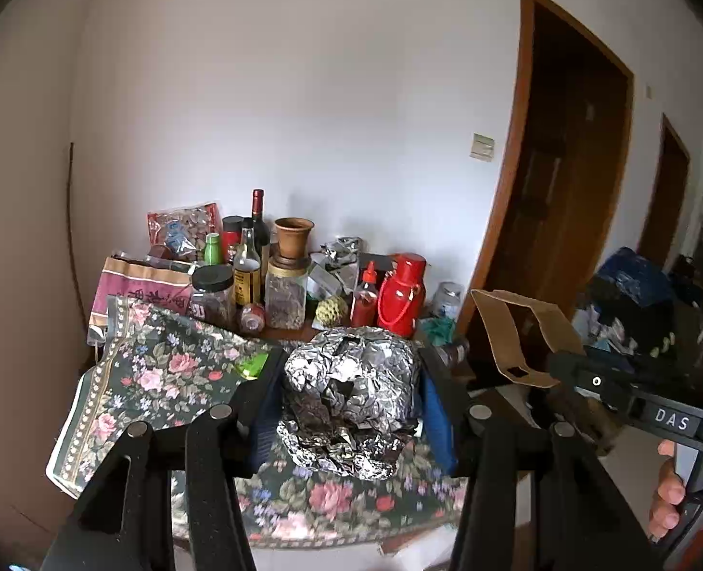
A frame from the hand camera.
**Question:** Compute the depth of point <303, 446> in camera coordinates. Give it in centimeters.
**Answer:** Approximately 9.9 centimetres.

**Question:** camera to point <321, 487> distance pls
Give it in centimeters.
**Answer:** Estimated at 34.8 centimetres.

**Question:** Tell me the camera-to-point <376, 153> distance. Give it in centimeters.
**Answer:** Its depth is about 81.5 centimetres.

